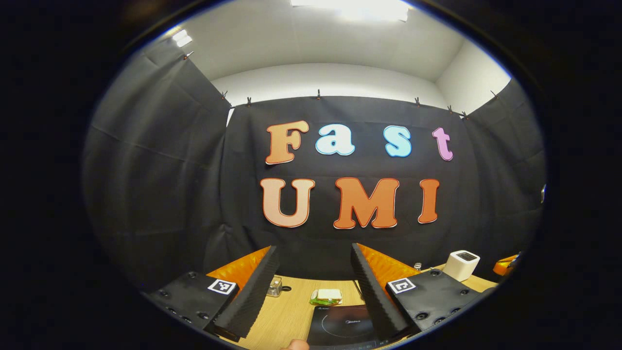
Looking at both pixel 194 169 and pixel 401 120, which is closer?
pixel 194 169

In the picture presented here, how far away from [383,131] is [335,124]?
30.0 cm

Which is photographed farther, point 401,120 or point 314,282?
point 401,120

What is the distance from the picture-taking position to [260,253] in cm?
12.2

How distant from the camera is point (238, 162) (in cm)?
88.2

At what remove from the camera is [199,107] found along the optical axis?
60.6cm

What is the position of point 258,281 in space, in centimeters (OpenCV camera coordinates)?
(-3.6, 8.2, 8.0)

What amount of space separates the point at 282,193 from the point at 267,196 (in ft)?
0.293

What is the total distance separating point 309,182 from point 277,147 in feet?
1.017

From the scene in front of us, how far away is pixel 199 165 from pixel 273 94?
1.042 metres

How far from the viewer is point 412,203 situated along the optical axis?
2.313 feet

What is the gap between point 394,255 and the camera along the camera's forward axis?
2.143ft

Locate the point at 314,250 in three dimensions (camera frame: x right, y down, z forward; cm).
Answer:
(2.2, 42.9, 71.8)

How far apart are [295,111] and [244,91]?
0.976m

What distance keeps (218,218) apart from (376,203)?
2.834 ft

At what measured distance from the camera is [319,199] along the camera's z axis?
777 mm

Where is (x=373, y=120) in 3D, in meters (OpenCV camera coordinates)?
(0.390, -0.399, 0.847)

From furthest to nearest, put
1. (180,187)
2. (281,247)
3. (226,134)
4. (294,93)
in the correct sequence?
(294,93)
(226,134)
(281,247)
(180,187)

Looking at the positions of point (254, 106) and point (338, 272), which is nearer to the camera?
point (338, 272)

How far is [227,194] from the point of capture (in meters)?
0.809

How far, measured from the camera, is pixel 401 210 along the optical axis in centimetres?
70.6

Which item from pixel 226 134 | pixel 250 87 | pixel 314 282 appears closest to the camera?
pixel 314 282

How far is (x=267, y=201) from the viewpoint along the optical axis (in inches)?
32.06
